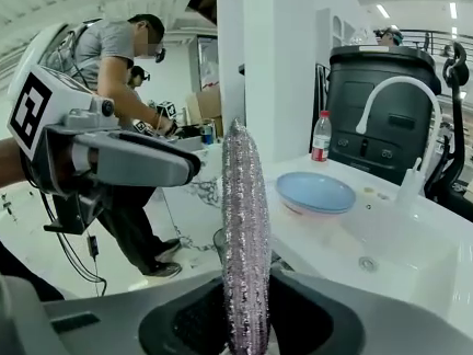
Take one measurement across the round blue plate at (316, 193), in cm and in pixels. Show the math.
Real size ~ 24.6 cm
Edges: (276, 190), (355, 197)
Apparent size = sqrt((355 - 276)**2 + (197 - 190)**2) = 79 px
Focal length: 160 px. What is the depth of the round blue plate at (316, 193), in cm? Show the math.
Distance from the camera = focal length * real size / apparent size = 160 * 24.6 / 79 = 49.8 cm
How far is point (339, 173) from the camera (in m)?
0.603
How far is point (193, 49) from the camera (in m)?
1.880
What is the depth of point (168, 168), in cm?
11.6
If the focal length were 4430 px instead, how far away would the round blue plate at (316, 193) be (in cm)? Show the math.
Distance from the camera = focal length * real size / apparent size = 4430 * 24.6 / 79 = 1379.5 cm
